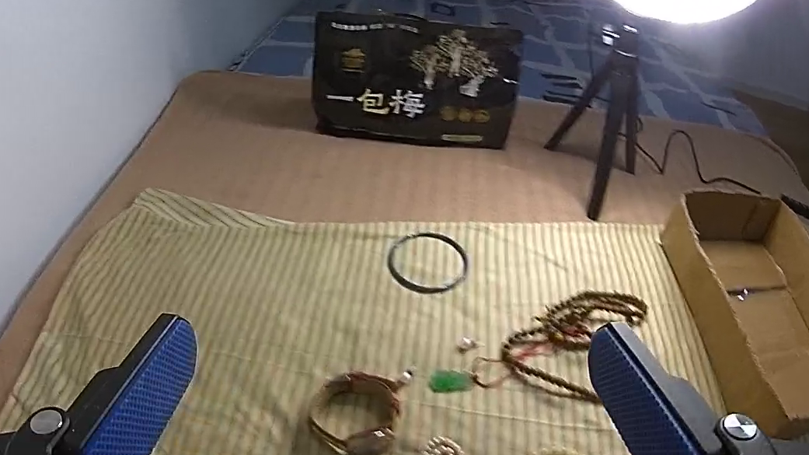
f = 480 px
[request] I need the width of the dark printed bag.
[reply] 14.5 centimeters.
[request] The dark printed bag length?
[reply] 23.2 centimeters.
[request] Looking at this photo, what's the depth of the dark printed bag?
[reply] 53.3 centimeters.
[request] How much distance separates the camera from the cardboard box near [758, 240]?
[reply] 43.4 centimeters.
